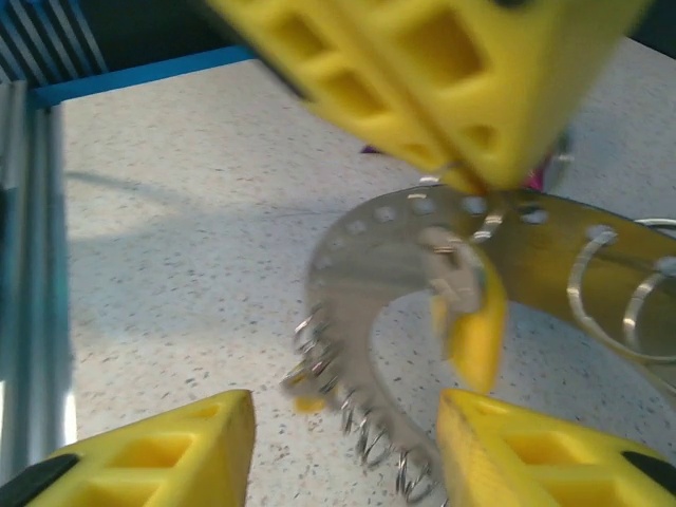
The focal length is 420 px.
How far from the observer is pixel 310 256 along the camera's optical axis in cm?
31.9

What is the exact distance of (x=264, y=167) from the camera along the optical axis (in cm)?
38.7

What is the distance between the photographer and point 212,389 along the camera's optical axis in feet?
0.829

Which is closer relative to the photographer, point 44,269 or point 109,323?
point 109,323

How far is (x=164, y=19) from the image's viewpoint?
52.1 cm

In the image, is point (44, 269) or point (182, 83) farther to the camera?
point (182, 83)

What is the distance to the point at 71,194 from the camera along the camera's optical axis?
1.207 feet

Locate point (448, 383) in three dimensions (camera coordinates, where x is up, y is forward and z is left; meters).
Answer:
(-0.077, 0.252, -0.067)

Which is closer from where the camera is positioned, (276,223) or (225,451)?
(225,451)

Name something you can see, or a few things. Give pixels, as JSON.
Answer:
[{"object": "yellow key", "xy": [475, 327]}]

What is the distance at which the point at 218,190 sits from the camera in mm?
368

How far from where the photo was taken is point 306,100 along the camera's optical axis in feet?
0.240

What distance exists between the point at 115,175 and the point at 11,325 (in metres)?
0.159

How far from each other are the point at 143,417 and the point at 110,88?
0.442 meters

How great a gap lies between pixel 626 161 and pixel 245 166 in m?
0.359

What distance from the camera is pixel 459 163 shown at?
0.066 metres

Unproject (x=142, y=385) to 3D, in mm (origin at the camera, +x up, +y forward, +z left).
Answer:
(-79, 255, 123)

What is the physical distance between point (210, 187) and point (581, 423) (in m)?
0.329
